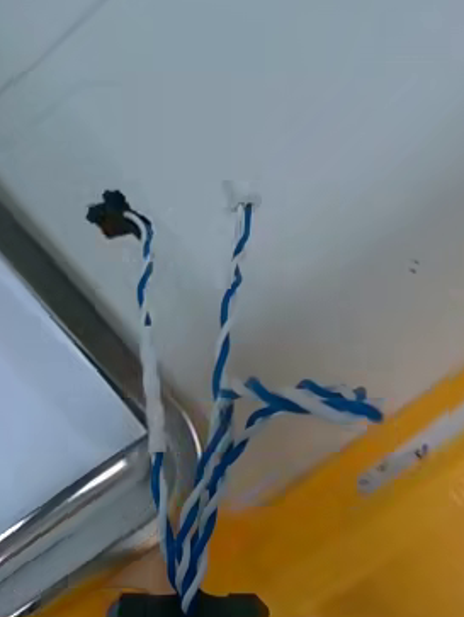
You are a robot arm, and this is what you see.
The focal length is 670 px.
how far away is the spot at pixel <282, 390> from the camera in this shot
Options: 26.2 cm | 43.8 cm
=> 26.2 cm
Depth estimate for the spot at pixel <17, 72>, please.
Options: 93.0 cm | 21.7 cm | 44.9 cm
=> 21.7 cm
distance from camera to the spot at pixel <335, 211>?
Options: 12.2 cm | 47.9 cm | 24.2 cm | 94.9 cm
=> 24.2 cm
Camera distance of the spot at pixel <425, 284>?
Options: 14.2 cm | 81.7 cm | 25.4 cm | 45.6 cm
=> 25.4 cm
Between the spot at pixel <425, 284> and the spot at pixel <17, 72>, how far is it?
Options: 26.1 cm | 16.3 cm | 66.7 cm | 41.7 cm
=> 16.3 cm
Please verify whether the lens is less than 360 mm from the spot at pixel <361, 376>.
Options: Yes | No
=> Yes
